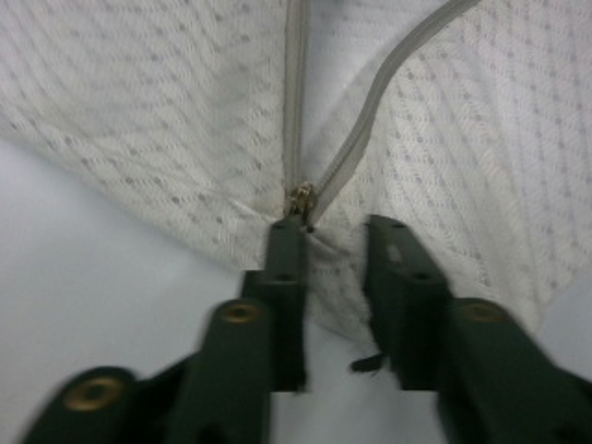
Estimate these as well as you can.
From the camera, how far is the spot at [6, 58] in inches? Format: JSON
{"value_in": 5.7}
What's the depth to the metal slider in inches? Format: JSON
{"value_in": 5.4}
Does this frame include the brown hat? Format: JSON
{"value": false}
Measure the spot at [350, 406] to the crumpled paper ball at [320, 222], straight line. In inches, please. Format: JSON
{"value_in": null}
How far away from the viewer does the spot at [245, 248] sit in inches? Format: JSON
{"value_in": 4.6}
